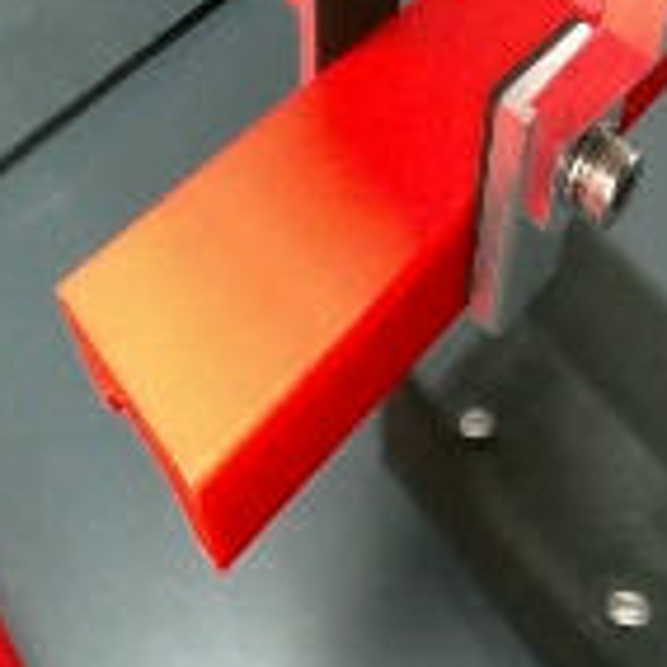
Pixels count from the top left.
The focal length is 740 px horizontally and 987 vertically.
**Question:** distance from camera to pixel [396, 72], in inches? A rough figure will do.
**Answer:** Approximately 6 in.

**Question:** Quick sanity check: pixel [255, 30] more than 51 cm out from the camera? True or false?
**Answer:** false

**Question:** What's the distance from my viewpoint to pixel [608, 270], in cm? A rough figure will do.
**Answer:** Looks like 29 cm.

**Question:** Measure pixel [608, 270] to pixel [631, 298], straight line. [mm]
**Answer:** They're about 12 mm apart.

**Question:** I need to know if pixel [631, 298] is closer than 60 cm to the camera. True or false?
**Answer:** true

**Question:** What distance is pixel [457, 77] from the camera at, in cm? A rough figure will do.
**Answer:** Depth: 15 cm.

